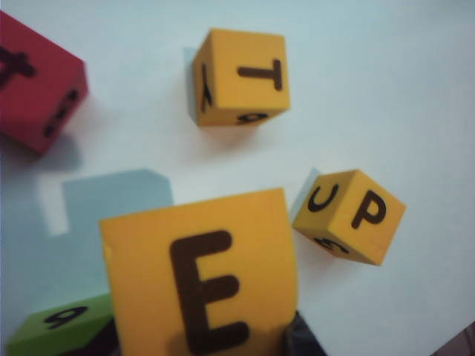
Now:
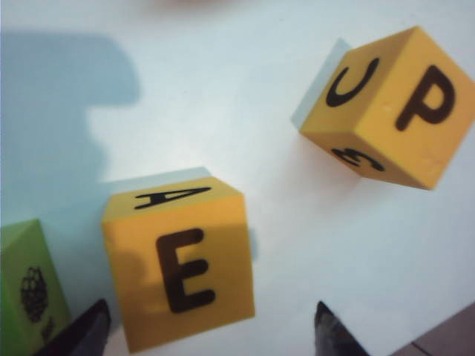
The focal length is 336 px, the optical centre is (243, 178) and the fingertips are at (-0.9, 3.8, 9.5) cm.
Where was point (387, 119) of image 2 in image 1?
[346, 222]
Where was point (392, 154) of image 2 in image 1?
[352, 243]
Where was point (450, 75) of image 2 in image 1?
[381, 195]
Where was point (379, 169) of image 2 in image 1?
[345, 252]
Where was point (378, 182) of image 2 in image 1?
[346, 261]
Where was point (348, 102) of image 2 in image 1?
[322, 210]
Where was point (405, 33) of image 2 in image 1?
[351, 172]
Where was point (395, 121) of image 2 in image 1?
[352, 223]
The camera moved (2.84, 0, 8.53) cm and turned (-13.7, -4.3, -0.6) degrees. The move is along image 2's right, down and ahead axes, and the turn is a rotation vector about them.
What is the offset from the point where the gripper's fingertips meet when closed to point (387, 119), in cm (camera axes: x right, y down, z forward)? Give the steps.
Match in image 1: (346, 222)
Lens distortion: small, but the parallax is too slight for a reliable depth
Depth by eye ≈ 13.7 cm
Right of the camera = (x - centre x) * depth / focal length = (387 - 243) * 13.7 / 336 = 5.9 cm
Down from the camera = (y - centre y) * depth / focal length = (119 - 178) * 13.7 / 336 = -2.4 cm
Offset = (right, down, depth) - fingertips = (5.9, -2.4, 13.7) - (-0.9, 3.8, 9.5) = (6.8, -6.2, 4.2) cm
Between the fingers? no
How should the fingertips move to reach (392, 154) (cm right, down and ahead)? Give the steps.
Match in image 1: (352, 243)
Lens distortion: small
With the camera's turn undone = (352, 243) rotated by (13.7, 4.3, 0.6) degrees = (378, 164)
Parallax in x = 378 - 392 = -14 px
Pixels from centre = 378 - 243 = 135 px
Depth = (focal length * move right - pixels from centre * move ahead) / parallax = (336 * 2.84 - 135 * 8.53) / (-14) = (954.24 - 1151.55) / (-14) = -197.31 / (-14) = 14.1 cm
Right of the camera = (x - centre x) * depth / focal length = (392 - 243) * 14.1 / 336 = 6.3 cm
Down from the camera = (y - centre y) * depth / focal length = (154 - 178) * 14.1 / 336 = -1.0 cm
Offset = (right, down, depth) - fingertips = (6.3, -1.0, 14.1) - (-0.9, 3.8, 9.5) = (7.2, -4.8, 4.6) cm
Between the fingers? no
